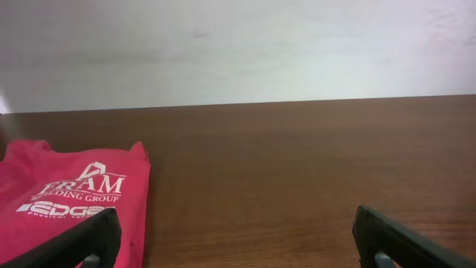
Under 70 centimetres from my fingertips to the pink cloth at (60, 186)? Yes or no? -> Yes
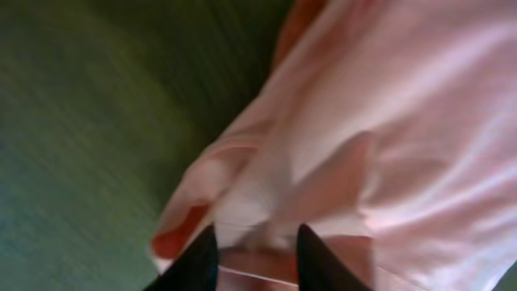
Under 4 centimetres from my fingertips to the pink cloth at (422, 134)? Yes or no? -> No
